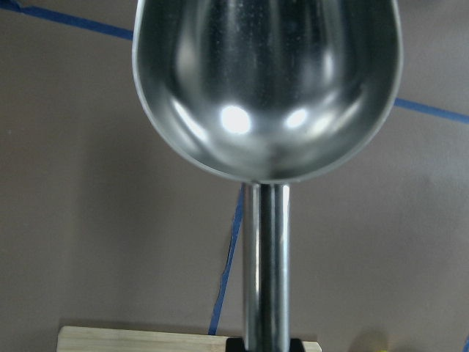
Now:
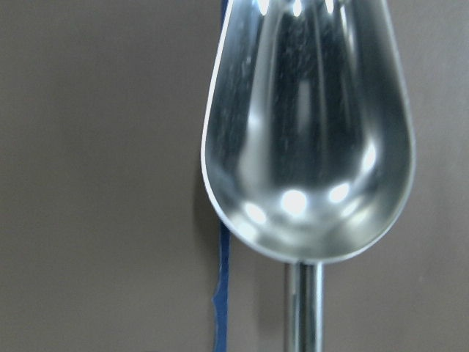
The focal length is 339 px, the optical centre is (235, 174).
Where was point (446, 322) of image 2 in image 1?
[323, 298]
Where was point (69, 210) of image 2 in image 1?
[160, 228]
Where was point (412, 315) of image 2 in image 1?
[309, 294]
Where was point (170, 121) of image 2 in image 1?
[217, 193]
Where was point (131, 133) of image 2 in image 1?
[198, 196]
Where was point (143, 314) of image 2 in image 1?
[186, 281]
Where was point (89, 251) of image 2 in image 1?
[166, 249]
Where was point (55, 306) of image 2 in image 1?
[143, 273]
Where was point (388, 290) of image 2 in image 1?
[300, 281]
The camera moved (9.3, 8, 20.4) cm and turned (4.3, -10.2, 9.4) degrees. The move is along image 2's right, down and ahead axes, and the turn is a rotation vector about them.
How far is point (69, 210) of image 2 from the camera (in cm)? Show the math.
In image 1: (160, 228)
Lens distortion: small
Corrected for the turn = (160, 228) rotated by (-4.3, 10.2, -9.4) degrees = (232, 260)
Shift in x = 232 - 69 = 163 px
Pixels from centre = 232 - 235 = -3 px
Depth = (focal length × move right - pixels from centre × move ahead) / shift = (339 × 9.3 - (-3) × 20.4) / 163 = (3152.7 - (-61.2)) / 163 = 3213.9 / 163 = 19.7 cm
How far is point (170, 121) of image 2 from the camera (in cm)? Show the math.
In image 1: (217, 193)
Lens distortion: small
Corrected for the turn = (217, 193) rotated by (-4.3, 10.2, -9.4) degrees = (283, 217)
Shift in x = 283 - 170 = 113 px
Pixels from centre = 283 - 235 = 48 px
Depth = (focal length × move right - pixels from centre × move ahead) / shift = (339 × 9.3 - 48 × 20.4) / 113 = (3152.7 - 979.2) / 113 = 2173.5 / 113 = 19.2 cm
